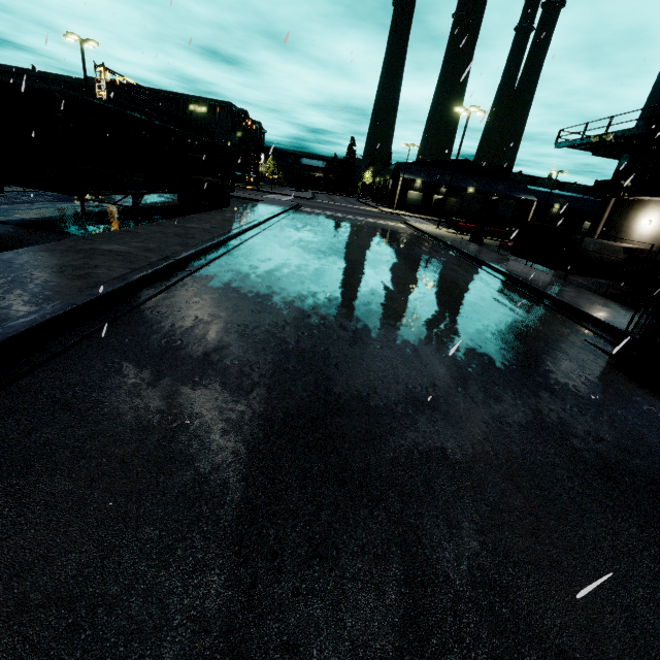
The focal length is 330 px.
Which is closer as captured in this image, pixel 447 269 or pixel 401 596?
pixel 401 596

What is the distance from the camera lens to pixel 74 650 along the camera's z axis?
1.79m

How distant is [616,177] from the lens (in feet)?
74.7

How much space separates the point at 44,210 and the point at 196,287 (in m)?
11.0

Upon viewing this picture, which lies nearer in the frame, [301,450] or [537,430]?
[301,450]

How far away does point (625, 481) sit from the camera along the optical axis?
3.71m

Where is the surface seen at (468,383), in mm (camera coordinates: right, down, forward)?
(2197, 841, 5227)

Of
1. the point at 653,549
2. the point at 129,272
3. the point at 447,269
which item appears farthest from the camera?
the point at 447,269

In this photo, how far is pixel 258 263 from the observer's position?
1006 cm

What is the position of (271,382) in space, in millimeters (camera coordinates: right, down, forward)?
(-777, 694, 4398)

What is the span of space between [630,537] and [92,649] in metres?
4.23

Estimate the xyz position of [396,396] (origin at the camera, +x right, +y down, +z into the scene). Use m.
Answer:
(0.92, 0.92, 4.55)

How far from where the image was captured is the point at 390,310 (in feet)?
25.9

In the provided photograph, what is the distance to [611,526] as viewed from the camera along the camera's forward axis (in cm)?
311

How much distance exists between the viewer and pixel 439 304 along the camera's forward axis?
905 centimetres

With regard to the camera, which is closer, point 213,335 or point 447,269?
point 213,335

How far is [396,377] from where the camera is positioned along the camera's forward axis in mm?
5020

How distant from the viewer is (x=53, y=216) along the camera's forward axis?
495 inches

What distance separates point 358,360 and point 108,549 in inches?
149

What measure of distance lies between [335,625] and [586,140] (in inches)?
1175

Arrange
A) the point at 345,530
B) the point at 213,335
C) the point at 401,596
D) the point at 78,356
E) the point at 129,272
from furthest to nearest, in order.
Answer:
1. the point at 129,272
2. the point at 213,335
3. the point at 78,356
4. the point at 345,530
5. the point at 401,596

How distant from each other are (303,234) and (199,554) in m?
16.0

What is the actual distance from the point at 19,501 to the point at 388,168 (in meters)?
78.5
